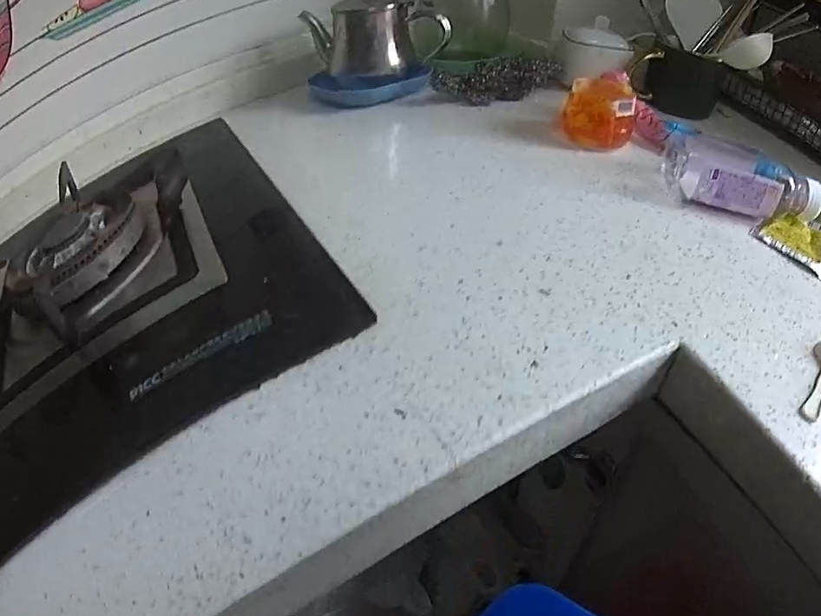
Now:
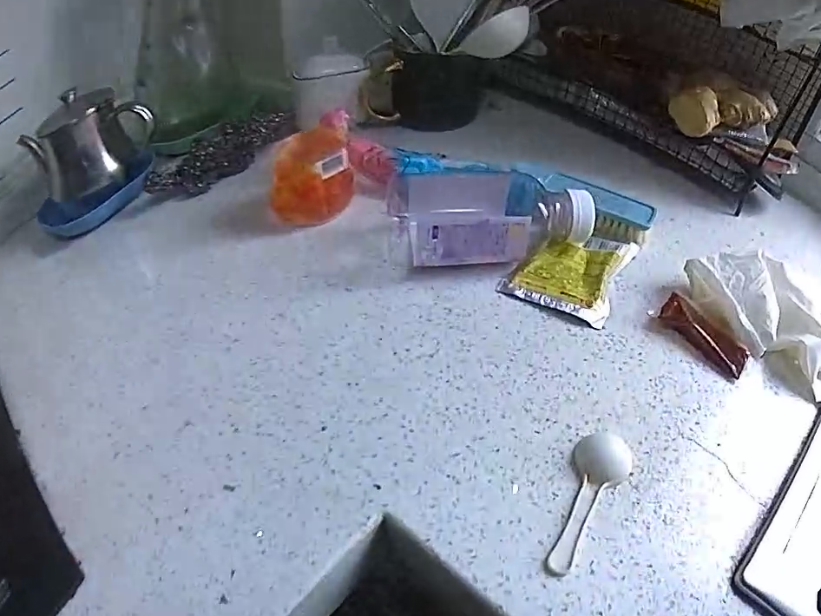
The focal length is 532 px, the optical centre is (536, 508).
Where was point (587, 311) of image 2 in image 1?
[816, 265]
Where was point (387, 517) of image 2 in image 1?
[682, 346]
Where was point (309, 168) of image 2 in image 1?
[607, 103]
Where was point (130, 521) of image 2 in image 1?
[437, 294]
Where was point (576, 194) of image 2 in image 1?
[810, 182]
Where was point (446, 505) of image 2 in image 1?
[727, 351]
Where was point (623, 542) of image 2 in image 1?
out of view
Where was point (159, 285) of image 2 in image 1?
[455, 154]
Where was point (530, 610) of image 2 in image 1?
[790, 437]
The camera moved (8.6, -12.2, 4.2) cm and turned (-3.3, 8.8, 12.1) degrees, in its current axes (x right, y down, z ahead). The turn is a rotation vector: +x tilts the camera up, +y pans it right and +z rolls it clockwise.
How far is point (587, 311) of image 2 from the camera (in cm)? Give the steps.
In image 1: (816, 265)
Lens distortion: too large to triangulate
Estimated depth: about 31.1 cm
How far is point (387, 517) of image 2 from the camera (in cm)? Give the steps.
In image 1: (682, 346)
Lens distortion: too large to triangulate
Estimated depth: about 24.1 cm
